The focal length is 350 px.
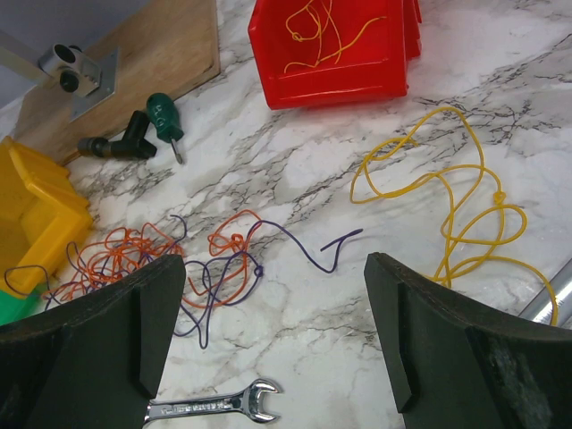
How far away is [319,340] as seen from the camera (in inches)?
9.82

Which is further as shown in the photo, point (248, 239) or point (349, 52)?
point (349, 52)

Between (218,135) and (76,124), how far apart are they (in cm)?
27.9

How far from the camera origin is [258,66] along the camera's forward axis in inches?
11.47

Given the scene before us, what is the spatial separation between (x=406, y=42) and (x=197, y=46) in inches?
10.70

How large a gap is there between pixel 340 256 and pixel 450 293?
167 mm

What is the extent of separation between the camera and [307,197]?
11.59 inches

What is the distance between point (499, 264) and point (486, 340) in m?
0.177

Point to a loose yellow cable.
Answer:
(451, 203)

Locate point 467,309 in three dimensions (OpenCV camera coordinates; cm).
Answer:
(4.3, 2.2, 8.4)

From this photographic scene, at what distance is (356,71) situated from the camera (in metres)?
0.260

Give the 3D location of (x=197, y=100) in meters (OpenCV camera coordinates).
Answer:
(-0.108, -0.136, 0.412)

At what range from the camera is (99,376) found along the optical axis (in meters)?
0.084

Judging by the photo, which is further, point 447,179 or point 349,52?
point 349,52

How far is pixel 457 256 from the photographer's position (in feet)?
0.738

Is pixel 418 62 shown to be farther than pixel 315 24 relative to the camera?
No

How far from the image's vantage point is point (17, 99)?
27.93 inches

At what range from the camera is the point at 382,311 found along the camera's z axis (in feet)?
0.432
